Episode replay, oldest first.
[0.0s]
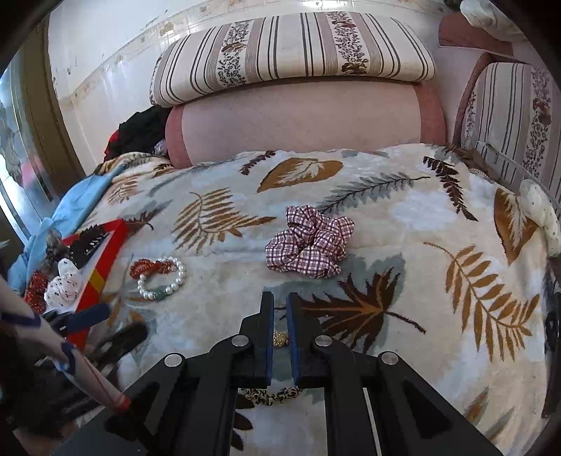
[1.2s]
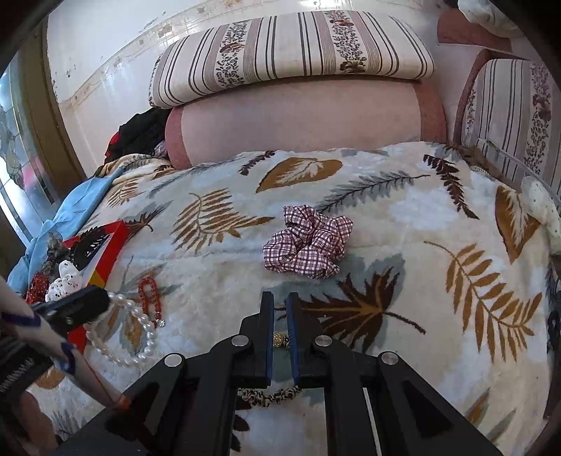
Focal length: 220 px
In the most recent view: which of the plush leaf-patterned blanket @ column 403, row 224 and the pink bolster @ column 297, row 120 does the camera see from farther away I think the pink bolster.
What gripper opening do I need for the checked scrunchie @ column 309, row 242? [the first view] Probably around 73 millimeters.
